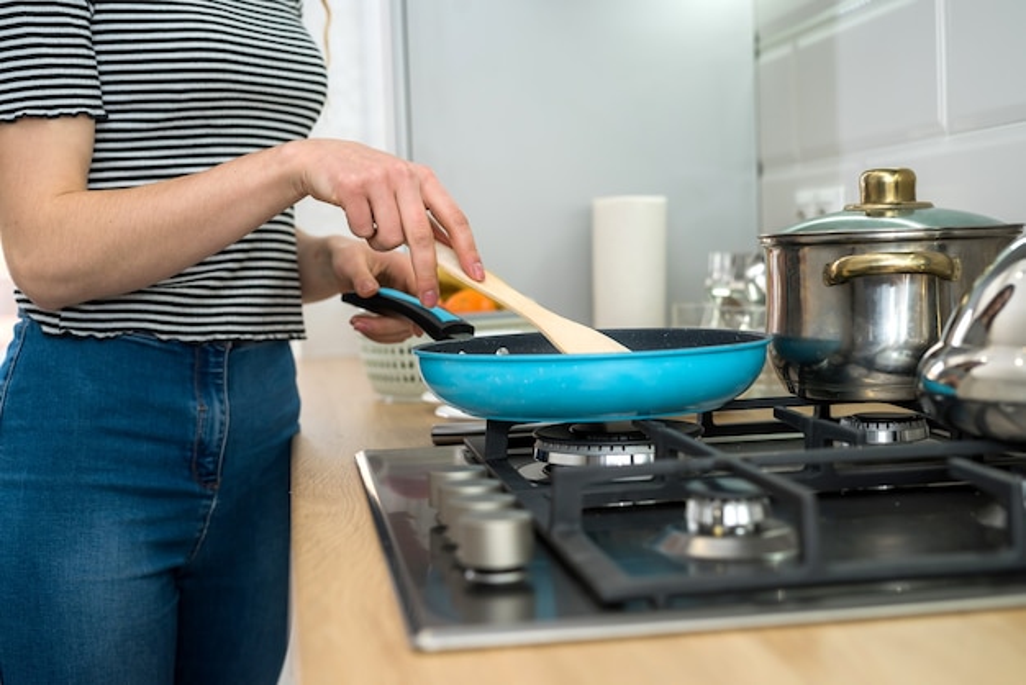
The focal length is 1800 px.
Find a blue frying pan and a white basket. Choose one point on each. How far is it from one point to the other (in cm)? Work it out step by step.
Blue frying pan: pixel (576, 377), depth: about 132.6 cm
White basket: pixel (404, 364), depth: about 200.1 cm
Gap in the image plane: about 16.8 cm
Depth gap = 200.1 - 132.6 = 67.5 cm
Total distance = sqrt(gap in the image plane^2 + depth gap^2) = sqrt(16.8^2 + 67.5^2) = 69.6 cm
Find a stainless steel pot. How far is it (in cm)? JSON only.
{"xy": [872, 290], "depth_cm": 145.4}
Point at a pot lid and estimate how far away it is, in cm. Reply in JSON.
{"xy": [890, 208], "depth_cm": 148.4}
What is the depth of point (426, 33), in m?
2.34
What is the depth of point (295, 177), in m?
1.47
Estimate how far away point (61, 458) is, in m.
1.57
